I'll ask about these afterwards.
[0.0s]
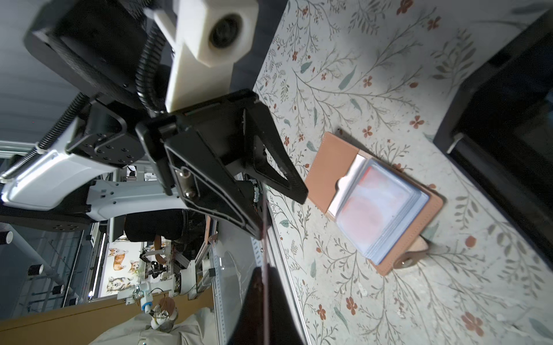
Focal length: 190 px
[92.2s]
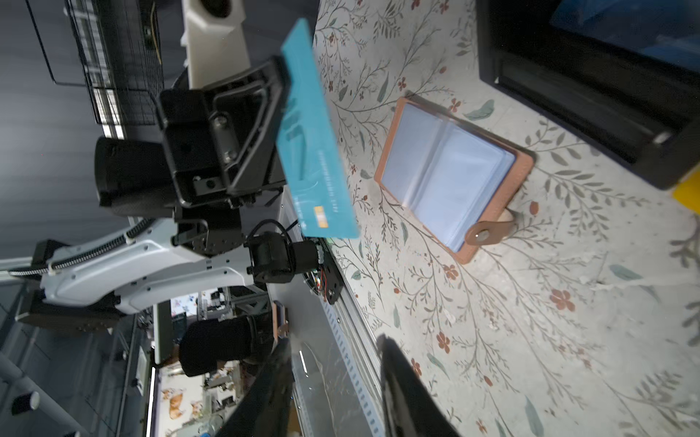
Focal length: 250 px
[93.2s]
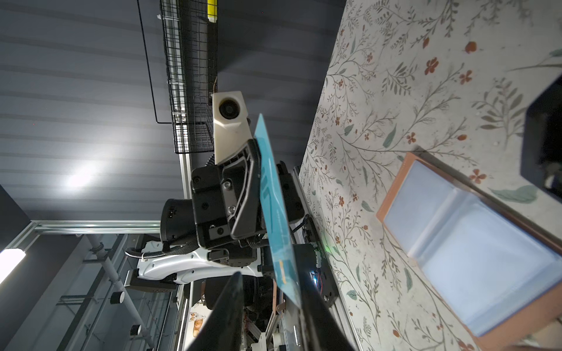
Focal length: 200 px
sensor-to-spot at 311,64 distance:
20.8 in
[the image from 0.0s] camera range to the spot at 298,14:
15.6 in
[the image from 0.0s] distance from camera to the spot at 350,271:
10.4 in
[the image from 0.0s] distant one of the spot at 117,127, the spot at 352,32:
the spot at 352,32
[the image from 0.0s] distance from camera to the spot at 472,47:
6.7 in
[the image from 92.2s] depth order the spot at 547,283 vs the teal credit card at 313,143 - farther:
the spot at 547,283
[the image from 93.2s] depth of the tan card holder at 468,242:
7.1 in
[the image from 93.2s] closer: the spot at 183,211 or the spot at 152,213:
the spot at 183,211
